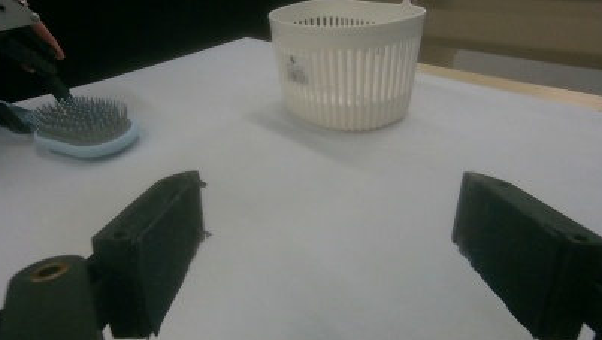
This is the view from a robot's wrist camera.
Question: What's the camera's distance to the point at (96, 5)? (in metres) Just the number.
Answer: 0.533

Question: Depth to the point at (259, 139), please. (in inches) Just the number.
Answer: 12.8

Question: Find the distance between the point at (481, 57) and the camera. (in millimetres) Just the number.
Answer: 1558

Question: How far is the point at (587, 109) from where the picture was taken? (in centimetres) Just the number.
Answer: 33.6

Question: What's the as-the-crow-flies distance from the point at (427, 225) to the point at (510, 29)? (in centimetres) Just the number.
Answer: 160.0

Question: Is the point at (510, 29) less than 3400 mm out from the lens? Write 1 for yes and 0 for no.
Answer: 1

